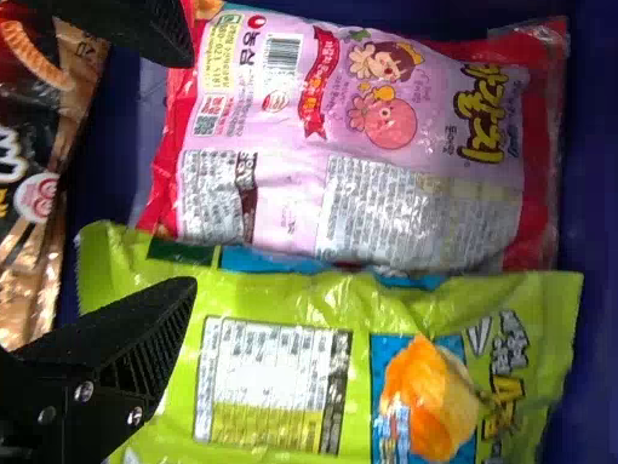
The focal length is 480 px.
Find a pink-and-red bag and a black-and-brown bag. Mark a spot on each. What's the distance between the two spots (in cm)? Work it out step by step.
Pink-and-red bag: at (383, 155), depth ≈ 23.9 cm
Black-and-brown bag: at (21, 125), depth ≈ 25.1 cm
Offset in the image plane ≈ 19.3 cm
Depth offset = 25.1 − 23.9 = 1.2 cm
Distance = √(offset in the image plane² + depth offset²) = √(19.3² + 1.2²) = 19.3 cm
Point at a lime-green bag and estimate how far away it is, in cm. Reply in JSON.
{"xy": [398, 307], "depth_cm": 21.1}
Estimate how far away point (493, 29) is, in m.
0.298
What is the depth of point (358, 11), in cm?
29.6
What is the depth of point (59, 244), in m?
0.267
